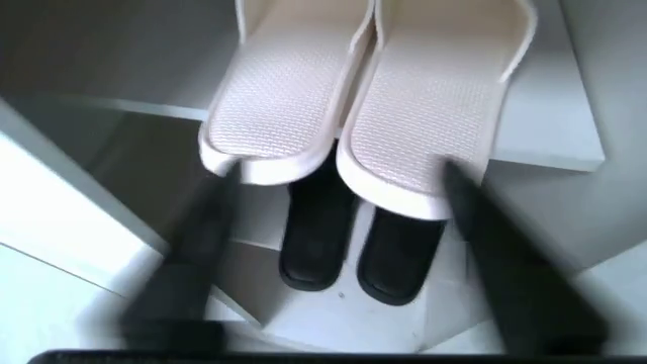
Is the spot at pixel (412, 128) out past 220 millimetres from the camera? Nope
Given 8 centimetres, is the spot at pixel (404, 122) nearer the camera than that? Nope
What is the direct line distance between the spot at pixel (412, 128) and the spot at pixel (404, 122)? ~0.6 centimetres
